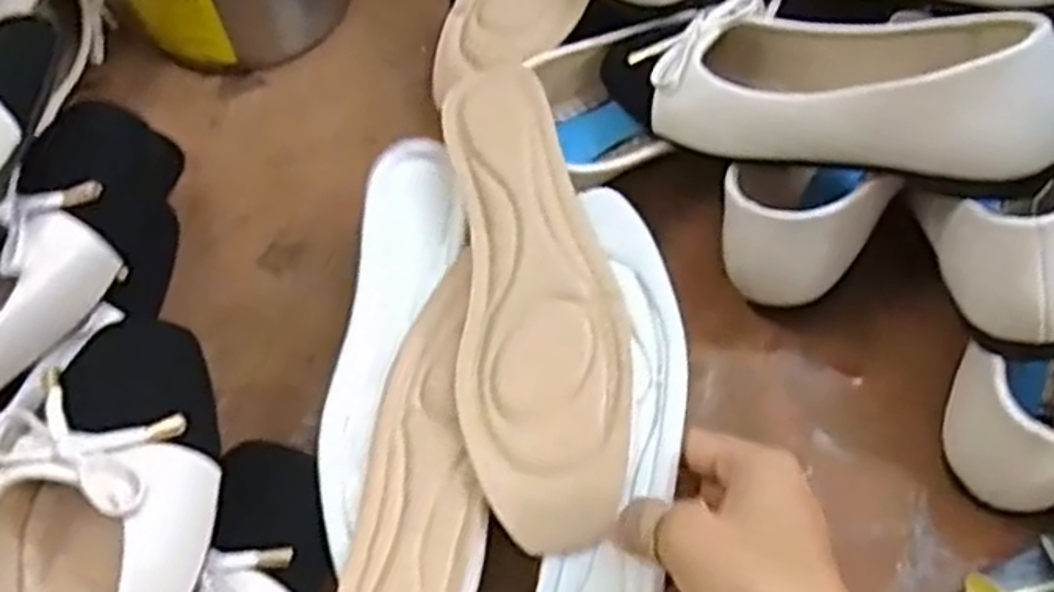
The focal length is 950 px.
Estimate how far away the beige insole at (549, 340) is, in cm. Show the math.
Endpoints: (527, 68), (552, 556)
Actual size ≈ 21.7 cm
Apparent size = sqrt((552 - 527)^2 + (556 - 68)^2) = 489 px
Distance = focal length * actual size / apparent size = 950 * 21.7 / 489 = 42.2 cm
